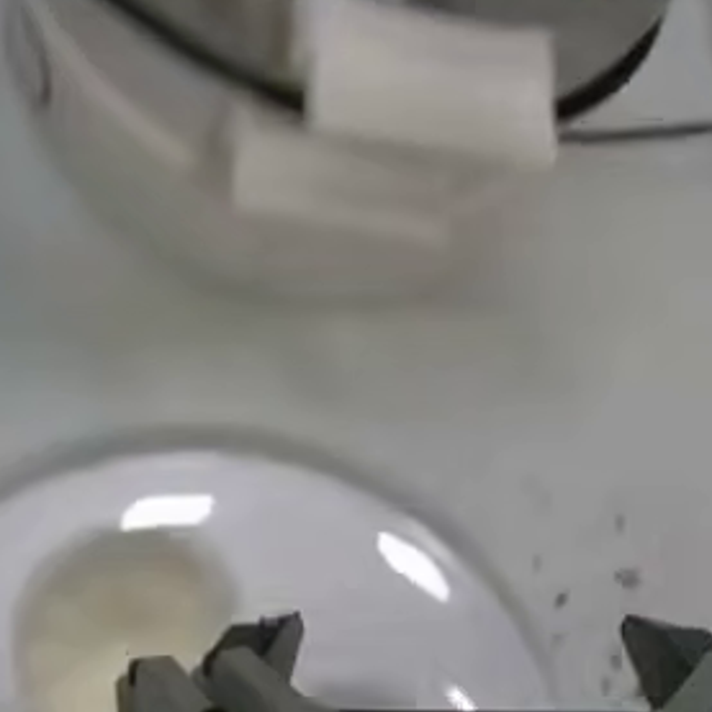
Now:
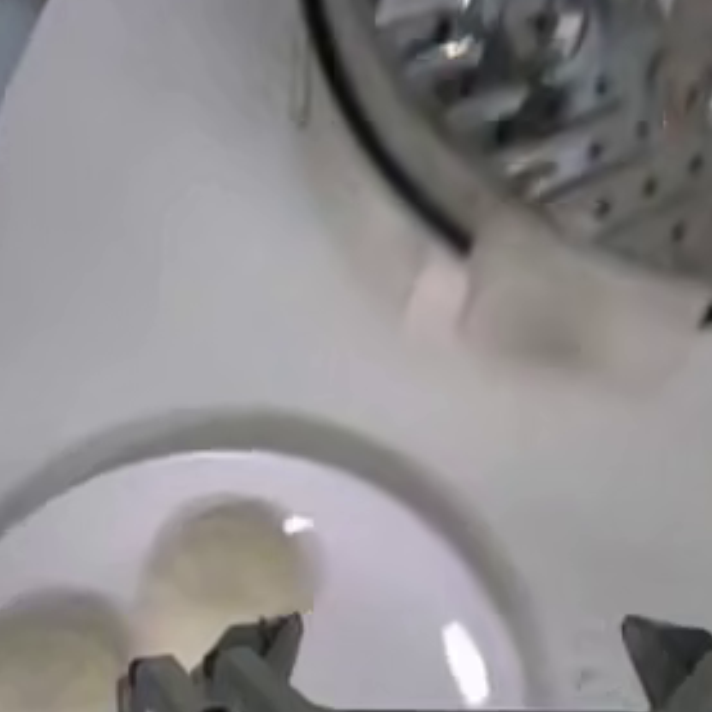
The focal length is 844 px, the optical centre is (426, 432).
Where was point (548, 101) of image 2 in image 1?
out of view
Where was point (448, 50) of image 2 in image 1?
out of view
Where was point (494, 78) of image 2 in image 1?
out of view
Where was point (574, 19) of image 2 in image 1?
out of view
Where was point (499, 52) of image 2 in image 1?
out of view
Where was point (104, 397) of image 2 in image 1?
out of view
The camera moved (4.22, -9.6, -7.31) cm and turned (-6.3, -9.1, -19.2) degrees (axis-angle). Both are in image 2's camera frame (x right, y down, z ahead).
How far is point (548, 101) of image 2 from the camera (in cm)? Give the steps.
In image 1: out of view, so can't triangulate
Depth by eye ≈ 34.7 cm
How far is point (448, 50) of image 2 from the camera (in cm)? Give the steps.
In image 1: out of view, so can't triangulate
Depth by eye ≈ 33.9 cm
